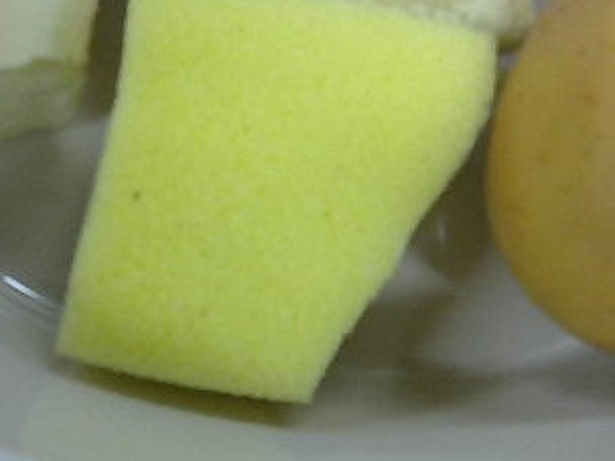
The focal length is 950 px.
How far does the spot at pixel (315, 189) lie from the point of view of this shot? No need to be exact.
Its depth is about 14 cm.
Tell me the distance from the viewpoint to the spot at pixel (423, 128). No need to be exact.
The spot at pixel (423, 128) sits about 14 cm away.
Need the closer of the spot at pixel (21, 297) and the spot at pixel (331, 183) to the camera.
The spot at pixel (331, 183) is the nearer one.
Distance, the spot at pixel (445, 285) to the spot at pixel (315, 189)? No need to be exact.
4 cm or so.
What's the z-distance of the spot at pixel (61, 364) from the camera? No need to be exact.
15 cm, roughly.
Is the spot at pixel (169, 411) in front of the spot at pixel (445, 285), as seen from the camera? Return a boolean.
True
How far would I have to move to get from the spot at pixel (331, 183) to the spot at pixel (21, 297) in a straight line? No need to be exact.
I get 6 cm.
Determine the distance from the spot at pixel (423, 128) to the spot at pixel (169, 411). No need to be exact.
They're about 6 cm apart.
